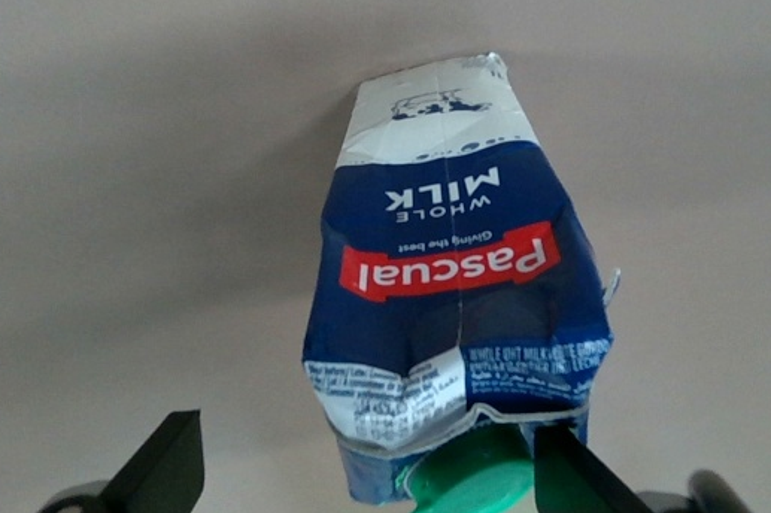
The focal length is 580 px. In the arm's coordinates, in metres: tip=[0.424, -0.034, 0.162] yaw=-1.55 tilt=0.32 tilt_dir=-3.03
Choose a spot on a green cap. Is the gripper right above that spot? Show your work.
Green cap: pixel (464, 486)
Where the gripper would land: (372, 418)
Error right in the picture ≈ 0.020 m
Error up in the picture ≈ 0.018 m, ignoring height (the point only appears below the landing spot because of the viewpoint)
Picture right, in the arm's axes = (cos(yaw), sin(yaw)) = (cos(-1.55), sin(-1.55)) = (0.021, -1.000)
Picture up, in the arm's axes = (-sin(yaw), cos(yaw)) = (1.000, 0.021)
Move = error right · picture right + error up · picture up = 0.020 · (0.021, -1.000) + 0.018 · (1.000, 0.021) = (0.018, -0.020) m
Target = tip + move = (0.424, -0.034) + (0.018, -0.020) = (0.442, -0.054) m
Length of the move = √(0.018² + (-0.020)²) = 0.027 m
Lined up (within 0.02 m)? 0.027 ≥ 0.02, so no
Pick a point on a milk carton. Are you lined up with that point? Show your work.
Milk carton: pixel (452, 327)
Where the gripper would land: (372, 418)
Error right in the picture ≈ 0.018 m
Error up in the picture ≈ 0.053 m
Picture right, in the arm's axes = (cos(yaw), sin(yaw)) = (cos(-1.55), sin(-1.55)) = (0.021, -1.000)
Picture up, in the arm's axes = (-sin(yaw), cos(yaw)) = (1.000, 0.021)
Move = error right · picture right + error up · picture up = 0.018 · (0.021, -1.000) + 0.053 · (1.000, 0.021) = (0.053, -0.017) m
Target = tip + move = (0.424, -0.034) + (0.053, -0.017) = (0.477, -0.051) m
Length of the move = √(0.053² + (-0.017)²) = 0.056 m
Lined up (within 0.02 m)? 0.056 ≥ 0.02, so no
